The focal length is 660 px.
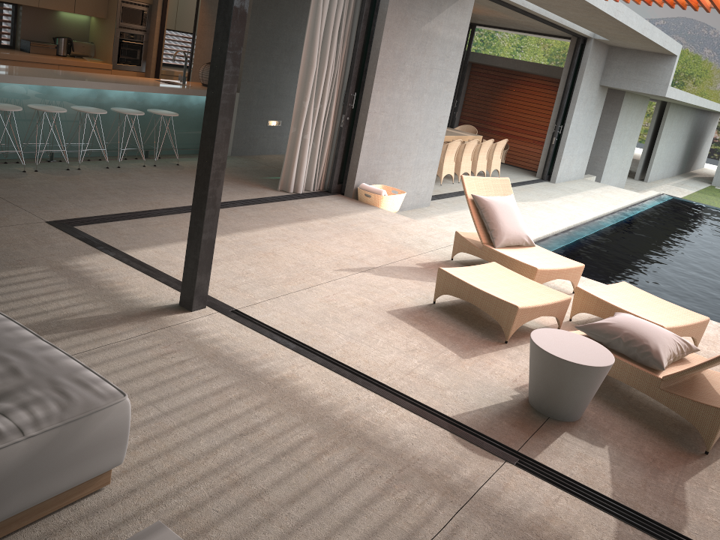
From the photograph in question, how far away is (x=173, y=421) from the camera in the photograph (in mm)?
3093

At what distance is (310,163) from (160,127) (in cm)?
206

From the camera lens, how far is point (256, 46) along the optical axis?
899cm

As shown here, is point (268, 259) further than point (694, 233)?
No

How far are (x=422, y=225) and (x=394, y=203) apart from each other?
2.67ft

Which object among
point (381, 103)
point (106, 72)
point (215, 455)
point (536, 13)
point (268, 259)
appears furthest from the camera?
point (536, 13)

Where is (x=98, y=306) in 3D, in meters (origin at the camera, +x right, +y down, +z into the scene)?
(-1.59, 0.22, 4.04)

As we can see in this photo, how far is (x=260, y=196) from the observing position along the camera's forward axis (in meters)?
7.41

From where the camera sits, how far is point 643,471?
351cm

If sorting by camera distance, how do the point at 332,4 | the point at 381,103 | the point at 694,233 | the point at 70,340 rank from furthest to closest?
the point at 694,233
the point at 381,103
the point at 332,4
the point at 70,340

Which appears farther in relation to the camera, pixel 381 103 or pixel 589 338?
pixel 381 103

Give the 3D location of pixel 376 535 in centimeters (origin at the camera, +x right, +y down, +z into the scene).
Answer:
(6, 102, 265)

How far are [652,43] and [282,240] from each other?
33.1 ft

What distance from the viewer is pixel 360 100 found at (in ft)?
26.1

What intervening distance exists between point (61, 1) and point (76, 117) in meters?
2.63

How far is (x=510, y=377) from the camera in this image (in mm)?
4251

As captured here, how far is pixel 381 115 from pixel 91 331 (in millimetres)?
5298

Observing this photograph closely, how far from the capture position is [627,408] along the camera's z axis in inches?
164

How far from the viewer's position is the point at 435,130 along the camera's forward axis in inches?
373

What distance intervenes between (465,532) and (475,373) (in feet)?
5.01

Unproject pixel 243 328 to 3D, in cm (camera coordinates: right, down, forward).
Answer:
(-72, 36, 413)

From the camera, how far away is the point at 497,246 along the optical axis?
20.0 ft

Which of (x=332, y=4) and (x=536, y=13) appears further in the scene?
(x=536, y=13)
